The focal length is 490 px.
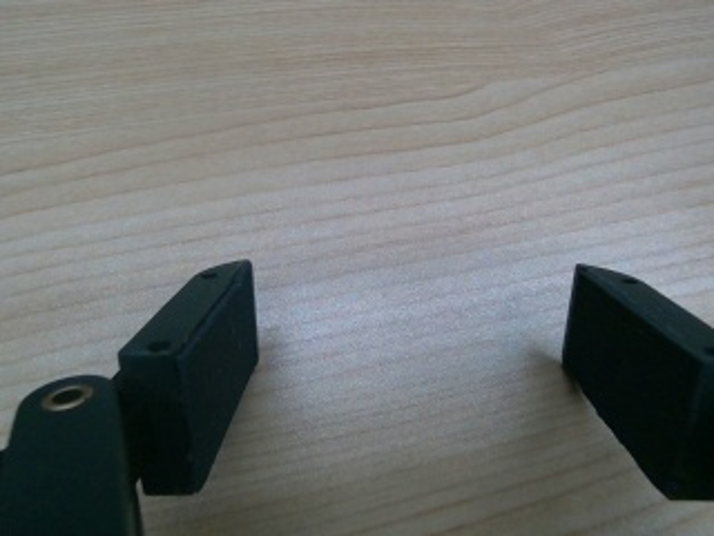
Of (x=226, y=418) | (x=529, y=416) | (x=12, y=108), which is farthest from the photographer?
(x=12, y=108)

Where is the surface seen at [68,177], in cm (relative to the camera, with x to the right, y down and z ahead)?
(-8.0, -2.5, 13.4)

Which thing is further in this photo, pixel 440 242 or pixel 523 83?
pixel 523 83

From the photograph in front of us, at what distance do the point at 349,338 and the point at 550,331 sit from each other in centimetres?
4.8

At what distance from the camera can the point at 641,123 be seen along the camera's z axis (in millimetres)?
145

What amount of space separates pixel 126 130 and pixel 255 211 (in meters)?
0.05

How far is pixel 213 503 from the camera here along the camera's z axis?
0.10m

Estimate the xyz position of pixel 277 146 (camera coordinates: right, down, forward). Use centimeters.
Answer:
(-2.3, -3.5, 14.0)

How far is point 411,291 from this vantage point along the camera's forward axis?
119mm

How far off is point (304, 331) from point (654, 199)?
0.10 metres

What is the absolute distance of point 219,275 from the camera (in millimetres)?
86

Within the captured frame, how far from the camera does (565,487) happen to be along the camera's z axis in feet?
0.32

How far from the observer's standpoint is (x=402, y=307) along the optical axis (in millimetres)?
117

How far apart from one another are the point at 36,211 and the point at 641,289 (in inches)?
5.61

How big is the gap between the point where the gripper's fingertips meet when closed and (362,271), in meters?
0.01

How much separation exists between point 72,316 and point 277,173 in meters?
0.06

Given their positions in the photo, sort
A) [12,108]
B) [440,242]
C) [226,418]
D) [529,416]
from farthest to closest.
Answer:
1. [12,108]
2. [440,242]
3. [529,416]
4. [226,418]

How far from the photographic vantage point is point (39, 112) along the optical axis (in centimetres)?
14.6

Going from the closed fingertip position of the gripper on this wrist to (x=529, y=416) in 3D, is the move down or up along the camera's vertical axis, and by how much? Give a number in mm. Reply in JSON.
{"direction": "down", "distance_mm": 25}

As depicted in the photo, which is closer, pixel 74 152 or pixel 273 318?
pixel 273 318

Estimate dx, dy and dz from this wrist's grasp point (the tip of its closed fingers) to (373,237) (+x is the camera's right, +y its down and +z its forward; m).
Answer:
(-0.007, -0.015, 0.013)

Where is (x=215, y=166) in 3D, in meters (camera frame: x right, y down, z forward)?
(-0.040, -0.029, 0.137)

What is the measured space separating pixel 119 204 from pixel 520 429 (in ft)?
0.38

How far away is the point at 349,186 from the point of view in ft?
0.44

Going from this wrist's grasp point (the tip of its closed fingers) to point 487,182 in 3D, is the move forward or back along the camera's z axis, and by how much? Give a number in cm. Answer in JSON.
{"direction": "forward", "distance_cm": 2.1}

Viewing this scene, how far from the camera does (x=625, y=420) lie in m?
0.07

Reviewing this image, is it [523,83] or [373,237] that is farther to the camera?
[523,83]
